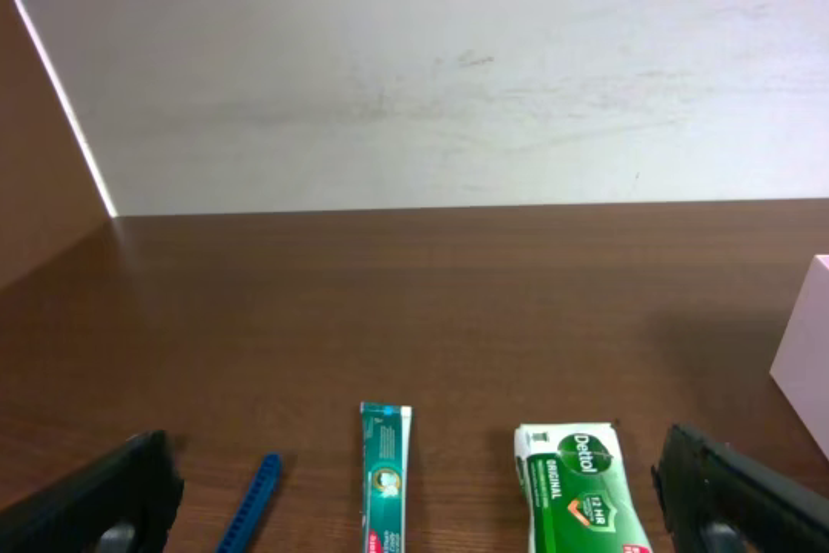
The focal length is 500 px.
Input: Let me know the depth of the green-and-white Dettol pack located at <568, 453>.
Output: around 26.2 centimeters
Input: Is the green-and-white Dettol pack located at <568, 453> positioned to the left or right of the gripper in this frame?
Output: right
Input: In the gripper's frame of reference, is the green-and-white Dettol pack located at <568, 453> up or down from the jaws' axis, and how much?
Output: down 12.6 centimeters
